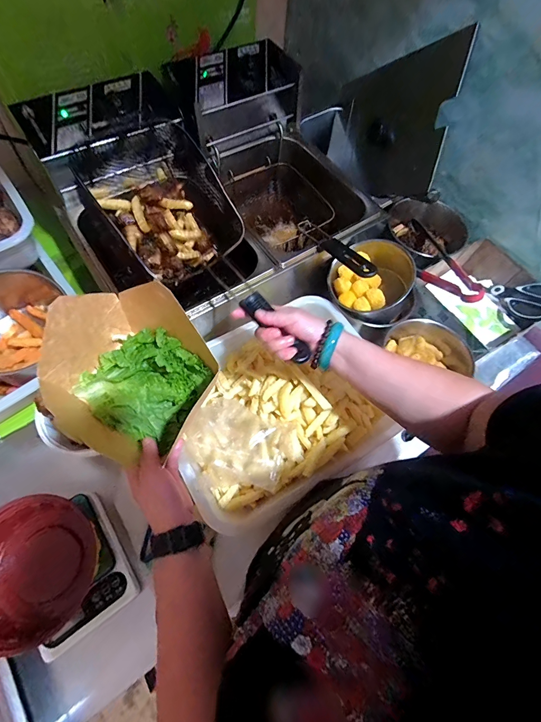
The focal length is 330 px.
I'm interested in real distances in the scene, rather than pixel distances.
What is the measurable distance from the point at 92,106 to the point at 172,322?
1.483 feet

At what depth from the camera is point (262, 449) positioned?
0.522m

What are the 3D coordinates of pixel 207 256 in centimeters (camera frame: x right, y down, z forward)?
(-10.7, -17.6, 55.5)

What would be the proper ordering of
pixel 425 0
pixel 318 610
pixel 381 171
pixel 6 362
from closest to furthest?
pixel 318 610, pixel 6 362, pixel 425 0, pixel 381 171

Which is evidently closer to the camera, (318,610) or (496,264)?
(318,610)

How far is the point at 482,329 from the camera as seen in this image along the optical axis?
0.700 m

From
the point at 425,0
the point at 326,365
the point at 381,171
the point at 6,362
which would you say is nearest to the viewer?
the point at 326,365

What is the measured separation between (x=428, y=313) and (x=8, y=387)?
2.673 ft

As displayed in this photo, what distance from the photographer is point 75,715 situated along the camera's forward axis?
0.442 metres

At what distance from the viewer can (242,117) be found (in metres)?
0.723

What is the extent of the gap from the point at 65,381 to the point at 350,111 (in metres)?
0.869

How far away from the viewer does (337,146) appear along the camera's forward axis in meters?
0.896

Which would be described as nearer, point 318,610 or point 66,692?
point 318,610

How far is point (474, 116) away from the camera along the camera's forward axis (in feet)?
2.063

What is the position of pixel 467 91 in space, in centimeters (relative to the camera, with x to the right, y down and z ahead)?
(36.4, -49.7, 60.9)

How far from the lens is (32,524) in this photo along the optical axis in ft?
1.557

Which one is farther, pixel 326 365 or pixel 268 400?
pixel 268 400

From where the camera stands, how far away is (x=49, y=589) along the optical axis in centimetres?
45.3

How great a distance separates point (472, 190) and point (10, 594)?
1.071 metres

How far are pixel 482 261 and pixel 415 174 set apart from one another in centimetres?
25.4

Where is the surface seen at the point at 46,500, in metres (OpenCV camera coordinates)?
(-0.321, 0.201, 0.470)

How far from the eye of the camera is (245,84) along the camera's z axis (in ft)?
2.130

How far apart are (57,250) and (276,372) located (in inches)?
23.34
